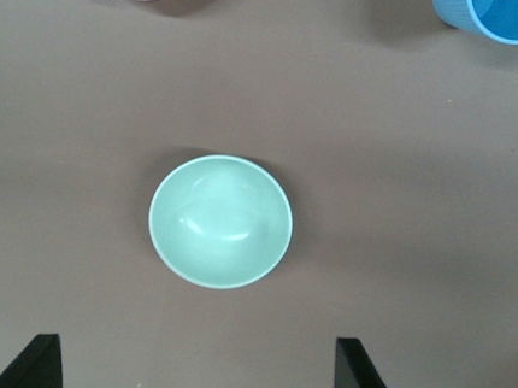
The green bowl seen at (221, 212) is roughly 13.8 centimetres across.
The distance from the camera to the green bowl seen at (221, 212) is 48.5 centimetres.
